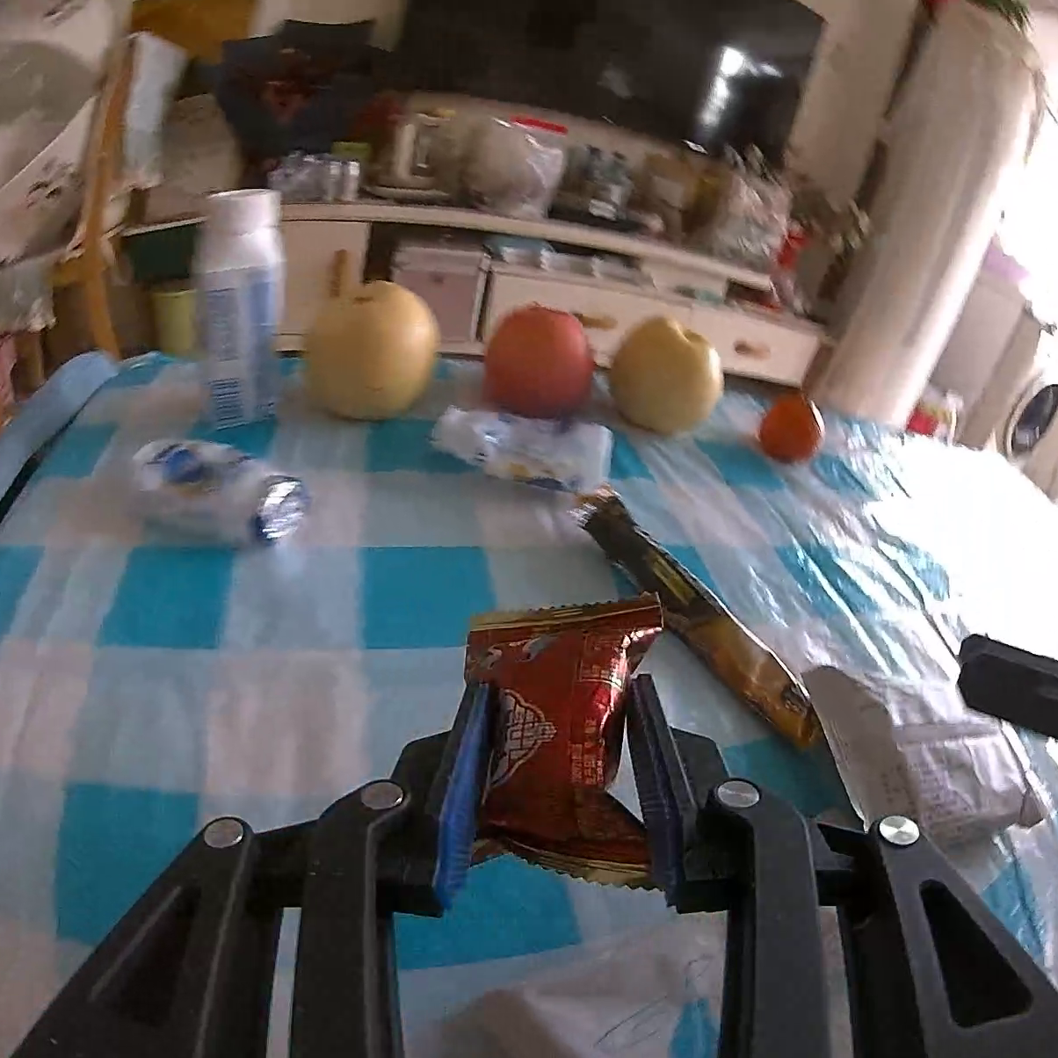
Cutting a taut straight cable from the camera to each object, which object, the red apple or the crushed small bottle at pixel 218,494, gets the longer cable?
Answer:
the red apple
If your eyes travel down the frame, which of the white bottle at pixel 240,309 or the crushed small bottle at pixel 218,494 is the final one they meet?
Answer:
the crushed small bottle
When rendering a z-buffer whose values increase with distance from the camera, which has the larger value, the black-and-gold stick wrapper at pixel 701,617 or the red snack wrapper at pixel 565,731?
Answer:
the black-and-gold stick wrapper
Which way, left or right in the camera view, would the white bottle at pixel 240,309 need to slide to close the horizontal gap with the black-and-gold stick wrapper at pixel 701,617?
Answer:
right
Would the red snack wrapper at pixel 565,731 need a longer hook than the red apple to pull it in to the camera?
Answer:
no
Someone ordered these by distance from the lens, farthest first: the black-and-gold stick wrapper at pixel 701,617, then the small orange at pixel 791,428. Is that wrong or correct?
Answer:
wrong
